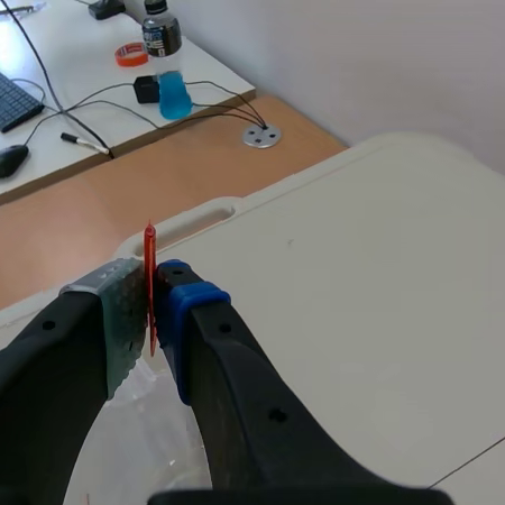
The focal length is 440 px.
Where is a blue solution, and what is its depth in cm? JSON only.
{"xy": [175, 100], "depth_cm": 90.1}
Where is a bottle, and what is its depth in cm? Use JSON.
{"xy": [159, 27], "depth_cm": 77.4}
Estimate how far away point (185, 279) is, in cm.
11.4
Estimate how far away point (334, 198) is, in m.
0.411
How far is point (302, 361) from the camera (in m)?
0.316
